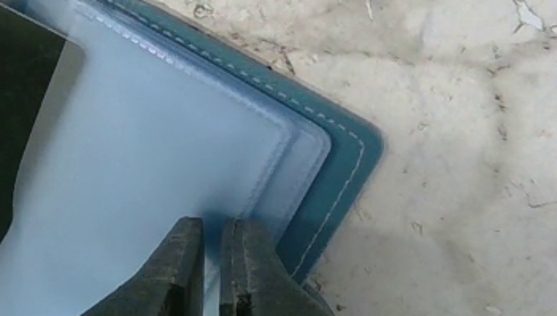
### How much is the distance from point (89, 262) to point (495, 37) in centimetres? Return JSON.
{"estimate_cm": 10.4}

### depth check: point (476, 104) beyond point (89, 262)? Return JSON.
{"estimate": false}

### Point (403, 302) is how far from the camera in centimetres? Return JSON.
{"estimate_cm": 15.7}

### Is point (495, 37) less than 23 centimeters out from the lens? Return JSON.
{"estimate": true}

### What is the direct line distance between point (421, 189) and point (403, 302) in centimetres? Return JSON.
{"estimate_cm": 2.8}

### need distance point (476, 104) to point (414, 248)
Use centimetres. Return JSON.
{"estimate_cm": 3.5}

### What's the depth of point (421, 189) in this frame in centimetres? Return JSON.
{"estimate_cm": 14.6}

### What is the depth value of point (57, 172) in centimetres? Return JSON.
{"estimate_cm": 15.6}

